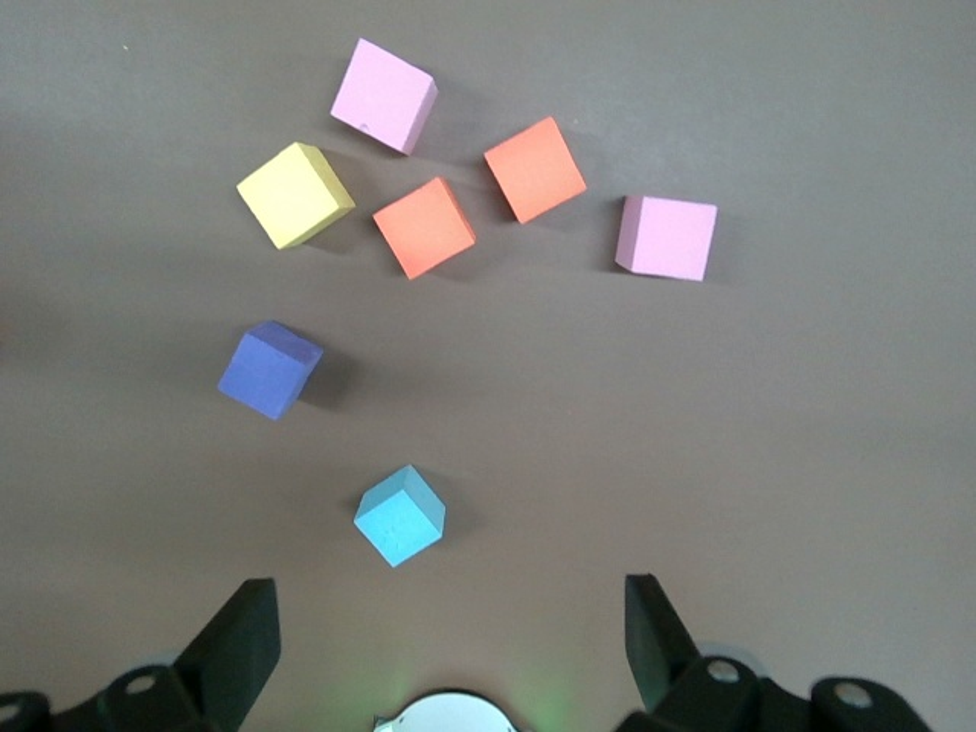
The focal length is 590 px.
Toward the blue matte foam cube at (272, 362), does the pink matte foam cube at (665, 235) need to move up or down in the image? Down
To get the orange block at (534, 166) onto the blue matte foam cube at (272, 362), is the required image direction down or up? Down
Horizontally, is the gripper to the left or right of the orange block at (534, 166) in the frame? Left
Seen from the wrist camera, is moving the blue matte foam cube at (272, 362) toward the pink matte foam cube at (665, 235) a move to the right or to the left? Right
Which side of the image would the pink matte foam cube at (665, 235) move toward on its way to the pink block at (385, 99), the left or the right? Left
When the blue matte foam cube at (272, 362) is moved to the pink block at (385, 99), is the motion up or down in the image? Up
